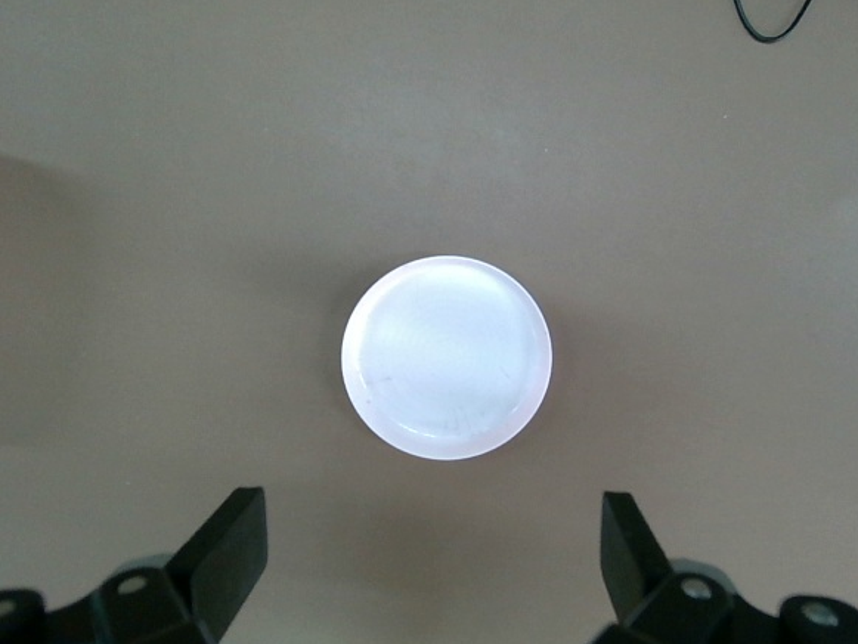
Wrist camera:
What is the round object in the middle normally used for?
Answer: It is normally used for serving or holding food.
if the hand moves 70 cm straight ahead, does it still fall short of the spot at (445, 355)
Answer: No.
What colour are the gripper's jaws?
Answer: The gripper's jaws are black.
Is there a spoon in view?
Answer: No, there isn't.
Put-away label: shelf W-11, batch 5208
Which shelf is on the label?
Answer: The label says shelf W-11.
